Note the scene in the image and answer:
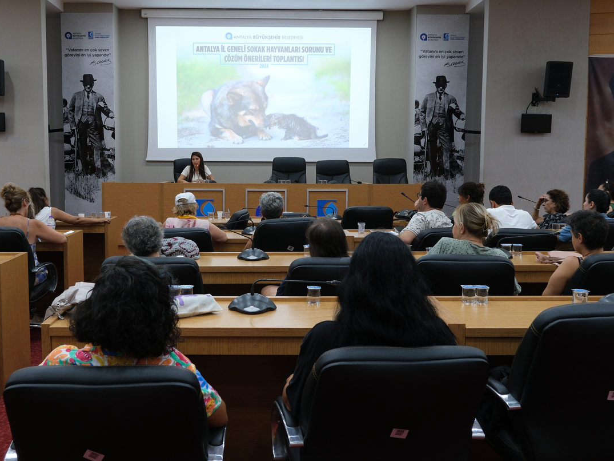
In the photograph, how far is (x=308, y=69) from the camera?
8720 mm

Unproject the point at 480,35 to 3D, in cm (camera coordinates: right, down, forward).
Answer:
(252, -285, 877)

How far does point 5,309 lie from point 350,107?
6.69 metres

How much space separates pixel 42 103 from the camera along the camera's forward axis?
24.2 ft

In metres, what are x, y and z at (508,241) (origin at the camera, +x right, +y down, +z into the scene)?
(1.26, 0.07, 3.77)

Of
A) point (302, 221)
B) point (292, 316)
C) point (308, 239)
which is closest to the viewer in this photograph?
point (292, 316)

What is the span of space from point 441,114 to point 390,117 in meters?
0.75

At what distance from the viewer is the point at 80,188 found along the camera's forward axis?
8.42m

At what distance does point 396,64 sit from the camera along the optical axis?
29.4ft

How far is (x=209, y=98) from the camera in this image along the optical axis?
8.62 metres

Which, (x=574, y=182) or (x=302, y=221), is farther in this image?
(x=574, y=182)

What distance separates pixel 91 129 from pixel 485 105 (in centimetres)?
553

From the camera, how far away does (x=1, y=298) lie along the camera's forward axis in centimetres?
291

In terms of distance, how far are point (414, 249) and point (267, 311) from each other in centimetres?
203

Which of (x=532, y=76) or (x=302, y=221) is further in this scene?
(x=532, y=76)

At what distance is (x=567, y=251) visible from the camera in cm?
382

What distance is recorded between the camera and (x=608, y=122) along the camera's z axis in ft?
27.6

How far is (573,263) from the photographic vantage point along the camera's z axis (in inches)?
108

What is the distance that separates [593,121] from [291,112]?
4220 mm

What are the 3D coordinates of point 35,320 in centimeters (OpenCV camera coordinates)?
(-200, 66, 418)

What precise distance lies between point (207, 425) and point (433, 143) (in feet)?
26.4

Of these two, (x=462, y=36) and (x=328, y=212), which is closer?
(x=328, y=212)

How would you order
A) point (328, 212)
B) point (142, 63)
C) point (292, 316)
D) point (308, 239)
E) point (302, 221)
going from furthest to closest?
point (142, 63) > point (328, 212) > point (302, 221) > point (308, 239) > point (292, 316)
